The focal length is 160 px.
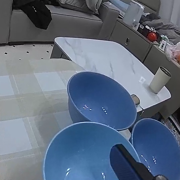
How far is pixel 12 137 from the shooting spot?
0.339 m

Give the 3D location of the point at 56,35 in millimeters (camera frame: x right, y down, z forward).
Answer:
(-392, -678, 1915)

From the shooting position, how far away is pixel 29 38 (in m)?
1.745

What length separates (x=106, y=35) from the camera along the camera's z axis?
7.785ft

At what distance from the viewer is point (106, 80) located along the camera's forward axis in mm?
499

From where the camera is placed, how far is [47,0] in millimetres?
1773

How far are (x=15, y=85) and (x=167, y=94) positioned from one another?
114.7 centimetres

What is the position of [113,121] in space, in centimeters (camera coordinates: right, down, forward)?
(7.1, 8.8, 46.0)

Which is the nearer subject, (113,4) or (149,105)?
(149,105)

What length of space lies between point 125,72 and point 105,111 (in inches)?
28.50

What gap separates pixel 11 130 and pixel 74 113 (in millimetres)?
161

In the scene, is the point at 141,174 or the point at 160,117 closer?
the point at 141,174

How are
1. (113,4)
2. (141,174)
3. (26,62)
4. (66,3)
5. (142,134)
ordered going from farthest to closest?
(113,4) > (66,3) > (26,62) > (142,134) > (141,174)

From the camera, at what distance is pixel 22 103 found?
1.414 feet

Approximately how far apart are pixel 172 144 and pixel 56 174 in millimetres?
354

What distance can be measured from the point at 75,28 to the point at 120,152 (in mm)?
2067

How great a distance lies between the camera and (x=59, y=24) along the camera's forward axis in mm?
1833

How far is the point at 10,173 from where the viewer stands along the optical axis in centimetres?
27.4

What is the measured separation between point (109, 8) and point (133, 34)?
1.866 ft

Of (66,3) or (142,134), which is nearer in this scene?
(142,134)

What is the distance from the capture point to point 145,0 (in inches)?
131.06

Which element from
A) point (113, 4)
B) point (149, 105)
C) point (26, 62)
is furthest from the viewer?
point (113, 4)

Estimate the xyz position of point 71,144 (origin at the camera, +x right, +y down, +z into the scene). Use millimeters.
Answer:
(-35, 111, 318)
